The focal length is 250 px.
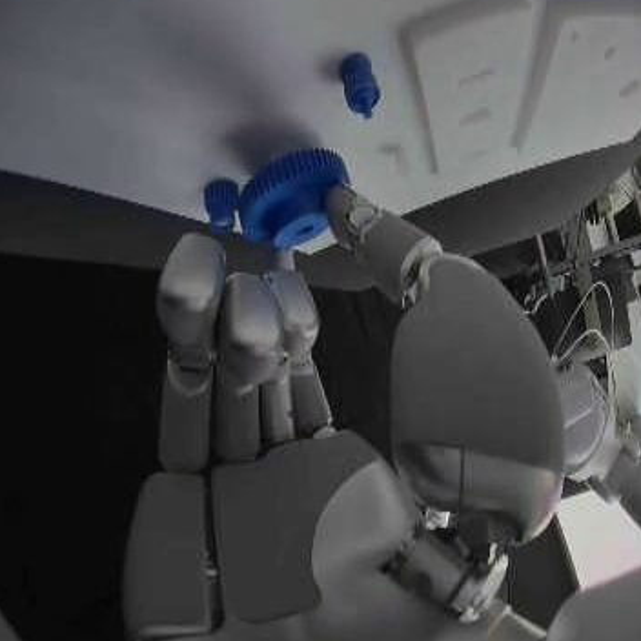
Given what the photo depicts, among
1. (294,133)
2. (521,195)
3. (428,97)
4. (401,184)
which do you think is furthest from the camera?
(521,195)

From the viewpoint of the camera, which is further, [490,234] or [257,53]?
[490,234]

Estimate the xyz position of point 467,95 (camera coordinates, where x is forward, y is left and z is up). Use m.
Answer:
(0.084, -0.070, 0.085)

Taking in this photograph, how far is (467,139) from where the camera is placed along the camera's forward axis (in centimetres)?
11.6

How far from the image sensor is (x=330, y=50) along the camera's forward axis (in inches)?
2.73

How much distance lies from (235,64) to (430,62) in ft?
0.250

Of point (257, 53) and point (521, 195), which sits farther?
point (521, 195)

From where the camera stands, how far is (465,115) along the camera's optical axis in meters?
0.097

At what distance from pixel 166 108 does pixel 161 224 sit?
11.3 centimetres

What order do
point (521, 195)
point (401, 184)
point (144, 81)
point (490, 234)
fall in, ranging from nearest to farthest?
point (144, 81) → point (401, 184) → point (521, 195) → point (490, 234)

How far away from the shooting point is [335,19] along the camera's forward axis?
58 millimetres

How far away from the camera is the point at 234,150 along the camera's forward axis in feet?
0.369

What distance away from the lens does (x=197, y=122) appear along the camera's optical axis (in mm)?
89

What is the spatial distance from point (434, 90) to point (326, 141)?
0.061 m

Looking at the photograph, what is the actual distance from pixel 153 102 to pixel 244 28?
0.047m

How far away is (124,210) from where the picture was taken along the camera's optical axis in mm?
135

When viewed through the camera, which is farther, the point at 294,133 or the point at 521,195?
the point at 521,195

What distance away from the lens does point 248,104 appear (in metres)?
0.088

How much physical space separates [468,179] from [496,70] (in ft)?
0.379

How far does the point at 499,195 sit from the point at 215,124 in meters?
0.299

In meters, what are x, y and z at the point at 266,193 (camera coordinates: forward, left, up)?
(0.104, 0.025, 0.046)

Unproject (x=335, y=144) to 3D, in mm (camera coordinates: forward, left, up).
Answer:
(123, -8, 79)

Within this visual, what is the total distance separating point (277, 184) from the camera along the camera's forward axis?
0.102m
